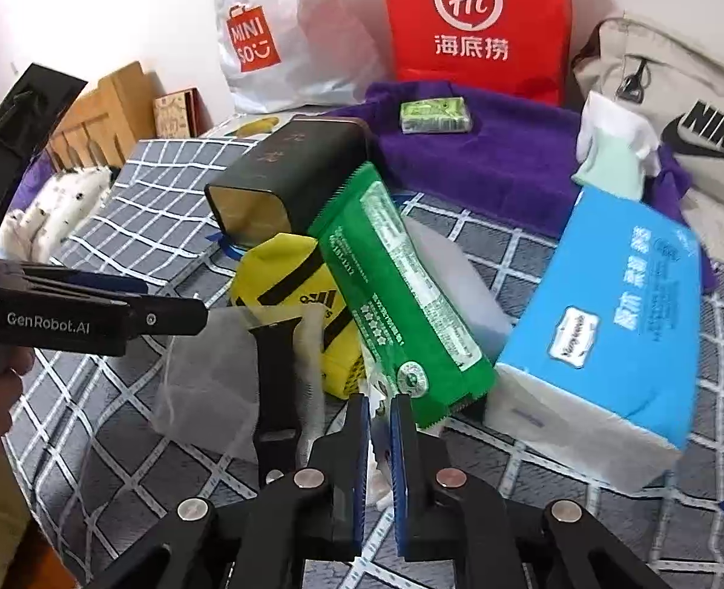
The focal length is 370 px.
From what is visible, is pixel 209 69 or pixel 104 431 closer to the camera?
pixel 104 431

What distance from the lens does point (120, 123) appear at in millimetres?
767

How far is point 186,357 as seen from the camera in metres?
0.215

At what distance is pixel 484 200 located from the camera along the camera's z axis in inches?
10.41

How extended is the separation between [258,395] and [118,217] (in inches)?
12.75

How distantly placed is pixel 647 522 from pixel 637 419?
0.067 m

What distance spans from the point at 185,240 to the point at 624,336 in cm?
32.5

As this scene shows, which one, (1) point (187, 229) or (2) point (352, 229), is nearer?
(2) point (352, 229)

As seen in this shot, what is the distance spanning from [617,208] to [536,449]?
0.144 meters

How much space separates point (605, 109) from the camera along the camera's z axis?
0.254m

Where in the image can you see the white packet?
(379, 468)

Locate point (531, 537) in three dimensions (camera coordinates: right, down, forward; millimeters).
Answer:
(35, 50, 59)

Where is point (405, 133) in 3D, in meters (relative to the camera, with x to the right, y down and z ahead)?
(0.046, -0.178, 0.381)

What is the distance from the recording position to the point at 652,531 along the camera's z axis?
10.3 centimetres

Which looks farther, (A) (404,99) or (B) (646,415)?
(A) (404,99)

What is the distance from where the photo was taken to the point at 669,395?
0.333 feet

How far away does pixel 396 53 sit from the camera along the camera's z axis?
1.428 ft

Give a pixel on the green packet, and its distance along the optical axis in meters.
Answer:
(407, 292), 0.163 meters

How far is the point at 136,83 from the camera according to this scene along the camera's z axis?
721 millimetres
